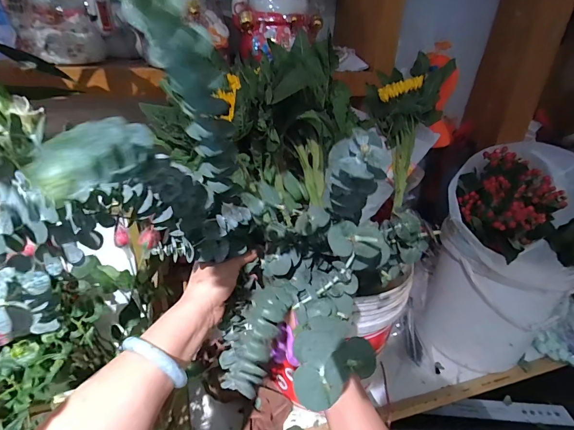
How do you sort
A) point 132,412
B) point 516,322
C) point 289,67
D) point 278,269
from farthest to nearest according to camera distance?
point 516,322 → point 289,67 → point 278,269 → point 132,412

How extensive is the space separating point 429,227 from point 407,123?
69.2 centimetres

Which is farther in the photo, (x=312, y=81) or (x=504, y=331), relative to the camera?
(x=504, y=331)

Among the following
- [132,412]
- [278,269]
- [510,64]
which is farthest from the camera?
[510,64]

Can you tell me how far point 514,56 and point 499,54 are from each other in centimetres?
5.7

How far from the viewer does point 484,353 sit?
2.852 ft

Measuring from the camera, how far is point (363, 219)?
776 mm

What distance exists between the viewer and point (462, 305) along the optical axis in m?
0.820

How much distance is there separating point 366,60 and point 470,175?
1.415 ft

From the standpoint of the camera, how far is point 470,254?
2.502 ft

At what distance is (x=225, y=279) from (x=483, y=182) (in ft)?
1.779

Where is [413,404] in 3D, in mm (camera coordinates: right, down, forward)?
(295, 443, 808)

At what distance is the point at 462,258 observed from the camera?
79.0cm

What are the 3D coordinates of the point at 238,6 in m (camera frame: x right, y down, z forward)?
(-0.112, -0.486, 0.814)

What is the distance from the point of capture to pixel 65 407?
270mm

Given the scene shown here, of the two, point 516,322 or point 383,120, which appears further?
point 516,322

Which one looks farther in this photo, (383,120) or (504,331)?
(504,331)

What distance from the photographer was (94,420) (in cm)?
26.8

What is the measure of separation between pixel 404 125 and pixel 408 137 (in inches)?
1.19

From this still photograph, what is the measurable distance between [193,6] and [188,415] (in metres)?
0.890

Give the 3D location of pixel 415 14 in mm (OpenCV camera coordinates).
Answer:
(504, -787, 1357)

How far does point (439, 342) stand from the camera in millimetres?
906

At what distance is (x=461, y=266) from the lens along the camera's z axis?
0.798 m
